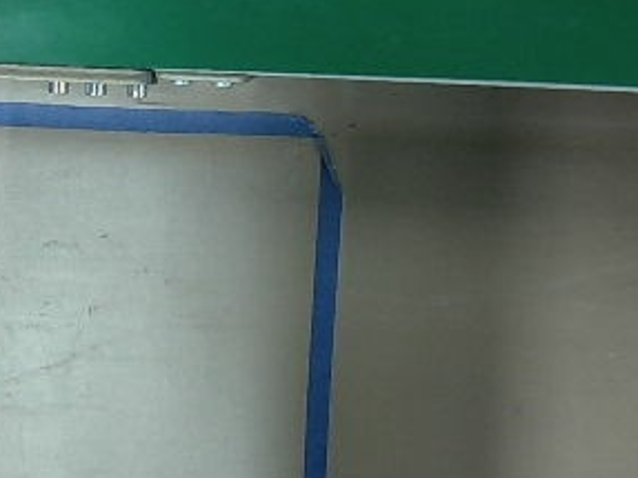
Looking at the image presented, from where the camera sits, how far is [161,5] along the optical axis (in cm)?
35.3

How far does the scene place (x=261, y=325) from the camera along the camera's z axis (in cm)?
44.9

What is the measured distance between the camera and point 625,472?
1.549 ft

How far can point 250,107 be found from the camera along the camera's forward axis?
0.433 meters

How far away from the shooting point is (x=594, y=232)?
1.486 feet

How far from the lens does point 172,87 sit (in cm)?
42.8

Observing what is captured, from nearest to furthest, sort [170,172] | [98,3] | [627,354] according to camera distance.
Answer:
[98,3], [170,172], [627,354]

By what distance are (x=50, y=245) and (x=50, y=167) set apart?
0.034m

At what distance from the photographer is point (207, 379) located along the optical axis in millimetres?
452

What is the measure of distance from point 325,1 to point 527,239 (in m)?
0.152

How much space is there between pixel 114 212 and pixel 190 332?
6.2cm

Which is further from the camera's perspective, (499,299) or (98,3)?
(499,299)

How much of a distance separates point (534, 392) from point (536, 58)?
6.43 inches

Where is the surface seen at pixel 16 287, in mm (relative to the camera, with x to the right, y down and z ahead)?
(-131, 21, 438)

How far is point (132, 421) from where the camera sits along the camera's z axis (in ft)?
1.484

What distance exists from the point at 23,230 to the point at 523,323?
220mm

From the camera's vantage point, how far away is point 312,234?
1.457 ft

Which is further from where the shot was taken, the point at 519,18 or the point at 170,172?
the point at 170,172

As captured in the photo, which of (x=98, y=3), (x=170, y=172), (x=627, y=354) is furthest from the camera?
(x=627, y=354)

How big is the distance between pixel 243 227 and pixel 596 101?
15.7cm

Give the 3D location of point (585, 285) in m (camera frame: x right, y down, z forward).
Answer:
(0.114, 0.020, 0.457)

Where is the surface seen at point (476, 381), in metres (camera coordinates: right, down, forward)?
(0.068, 0.062, 0.460)
